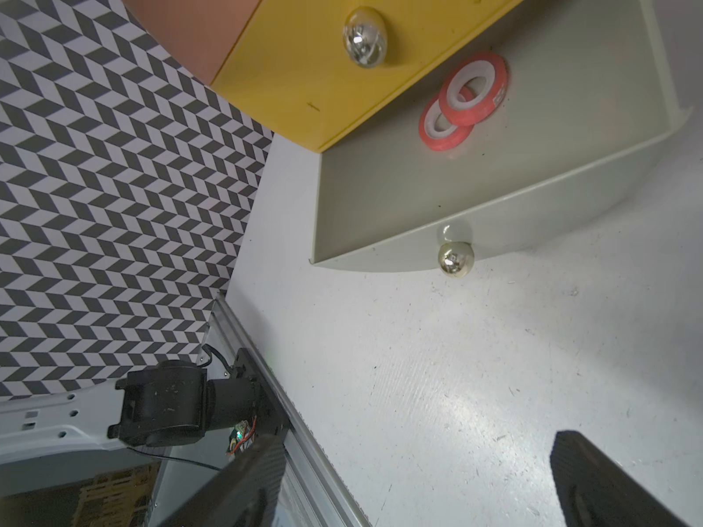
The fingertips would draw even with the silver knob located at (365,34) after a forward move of 9.9 centimetres.
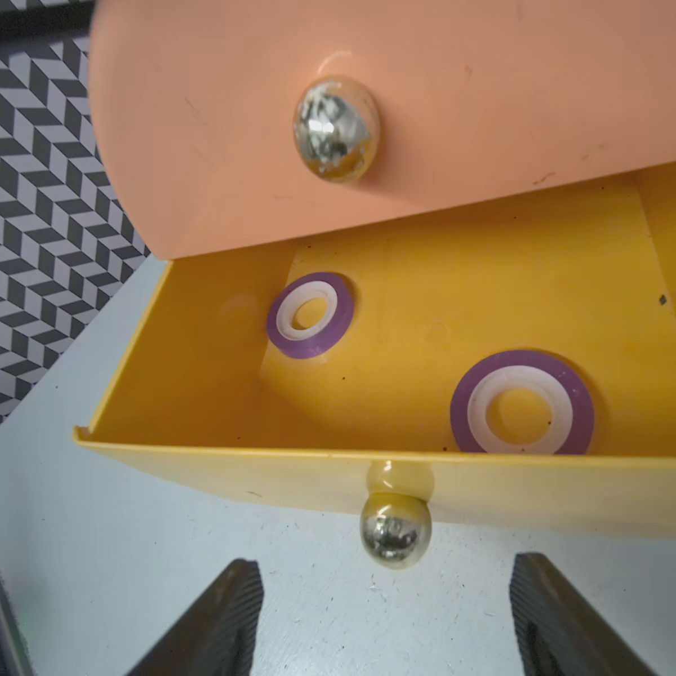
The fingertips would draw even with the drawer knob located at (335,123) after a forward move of 4.3 centimetres.
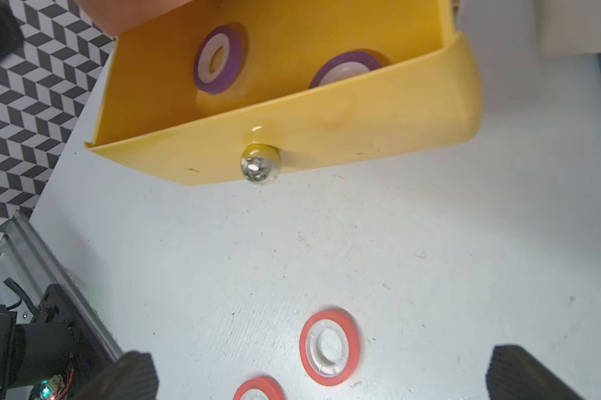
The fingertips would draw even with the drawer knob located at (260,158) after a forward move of 10.4 centimetres.
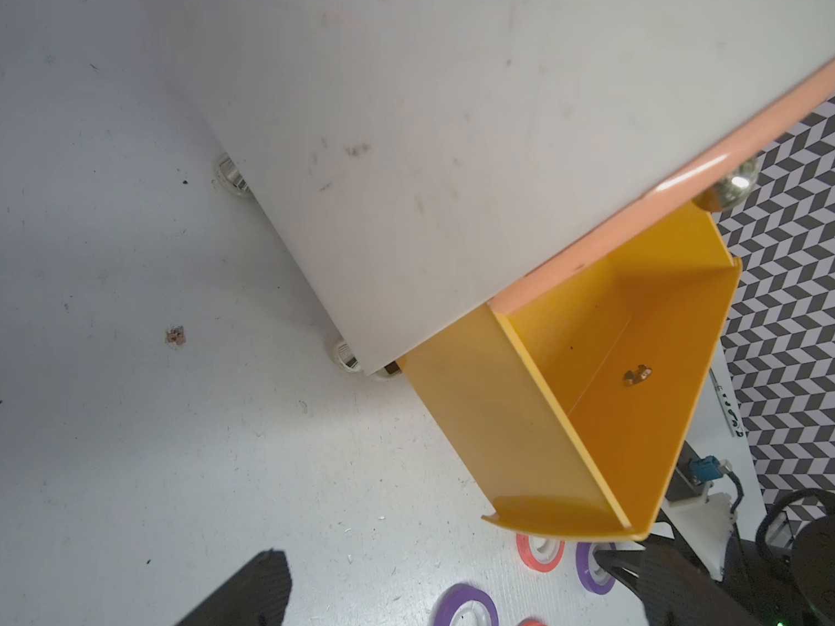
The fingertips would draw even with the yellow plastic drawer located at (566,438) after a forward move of 3.3 centimetres.
